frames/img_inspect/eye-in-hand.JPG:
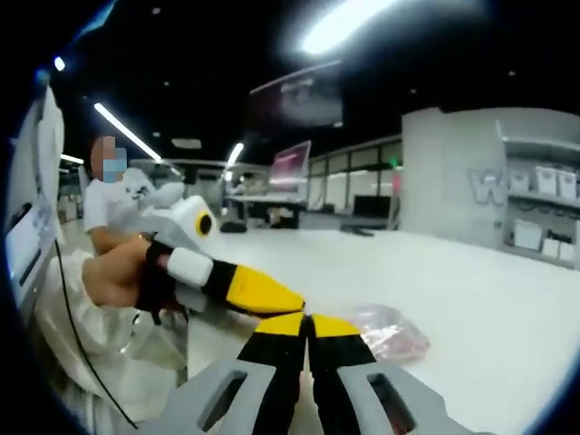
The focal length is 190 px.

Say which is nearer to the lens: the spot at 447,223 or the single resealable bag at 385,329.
single resealable bag at 385,329
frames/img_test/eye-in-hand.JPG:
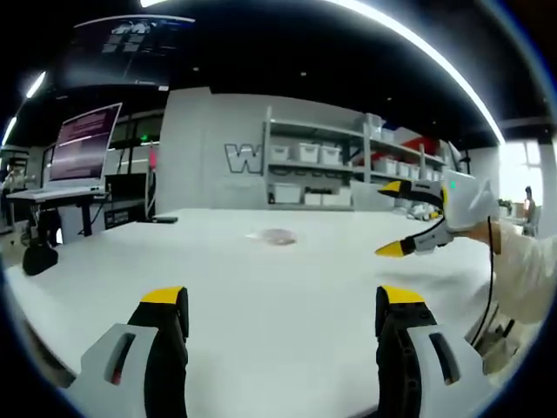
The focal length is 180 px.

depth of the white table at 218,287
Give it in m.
0.215
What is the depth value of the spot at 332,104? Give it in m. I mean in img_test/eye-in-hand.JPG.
3.107
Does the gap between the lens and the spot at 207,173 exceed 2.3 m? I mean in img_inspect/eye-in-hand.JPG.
Yes.
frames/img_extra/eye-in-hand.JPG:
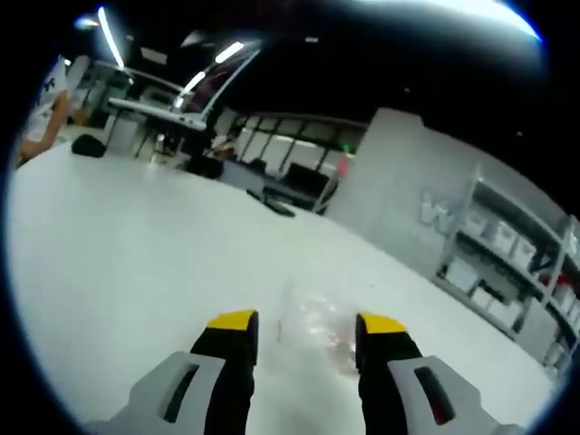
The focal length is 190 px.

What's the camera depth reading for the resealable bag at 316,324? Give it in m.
0.160
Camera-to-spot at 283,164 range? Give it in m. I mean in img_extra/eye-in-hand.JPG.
4.195
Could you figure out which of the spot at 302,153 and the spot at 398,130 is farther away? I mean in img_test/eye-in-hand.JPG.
spot at 398,130
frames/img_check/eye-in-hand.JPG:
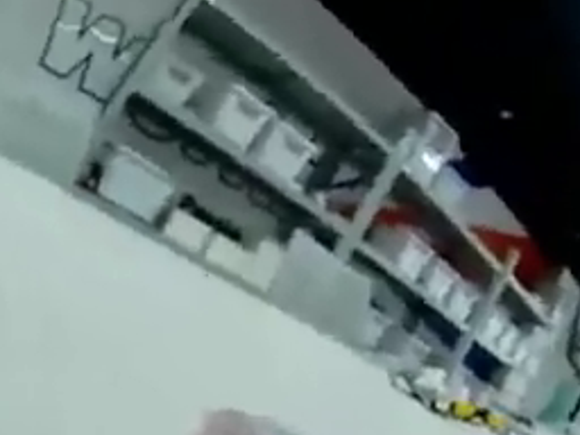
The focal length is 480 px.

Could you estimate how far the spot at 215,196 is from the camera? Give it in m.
3.128
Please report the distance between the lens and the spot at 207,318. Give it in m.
0.572
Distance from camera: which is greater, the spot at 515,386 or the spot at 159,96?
spot at 515,386
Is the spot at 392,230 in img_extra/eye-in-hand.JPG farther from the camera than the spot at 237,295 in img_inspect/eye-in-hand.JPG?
Yes.
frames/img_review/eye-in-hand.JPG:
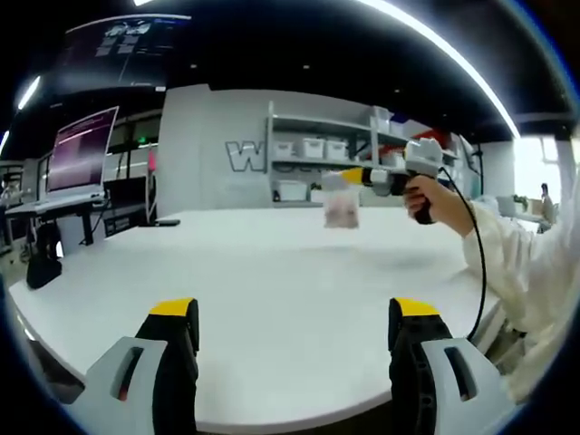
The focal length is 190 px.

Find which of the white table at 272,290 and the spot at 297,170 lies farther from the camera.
spot at 297,170
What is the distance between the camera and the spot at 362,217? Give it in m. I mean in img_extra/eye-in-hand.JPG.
2.570
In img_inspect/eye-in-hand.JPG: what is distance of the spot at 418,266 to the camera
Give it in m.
0.386
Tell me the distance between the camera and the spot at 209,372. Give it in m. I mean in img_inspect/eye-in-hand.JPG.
0.045
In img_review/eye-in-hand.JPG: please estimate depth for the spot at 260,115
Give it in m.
2.752
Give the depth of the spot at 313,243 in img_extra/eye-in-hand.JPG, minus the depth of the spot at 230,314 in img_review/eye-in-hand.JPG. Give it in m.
0.253
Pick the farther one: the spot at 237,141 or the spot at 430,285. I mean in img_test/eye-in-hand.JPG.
spot at 237,141
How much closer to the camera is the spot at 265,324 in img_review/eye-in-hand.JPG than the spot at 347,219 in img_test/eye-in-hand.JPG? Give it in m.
0.736
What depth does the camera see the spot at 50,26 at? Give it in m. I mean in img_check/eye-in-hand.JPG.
2.390
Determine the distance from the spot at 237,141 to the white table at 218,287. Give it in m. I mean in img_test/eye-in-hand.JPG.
2.893
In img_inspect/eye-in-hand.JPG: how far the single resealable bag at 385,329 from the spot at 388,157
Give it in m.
4.233
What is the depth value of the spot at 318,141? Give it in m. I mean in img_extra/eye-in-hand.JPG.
3.819
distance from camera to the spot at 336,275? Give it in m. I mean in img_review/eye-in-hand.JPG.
0.270
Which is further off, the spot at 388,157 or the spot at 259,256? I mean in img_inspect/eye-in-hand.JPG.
spot at 388,157
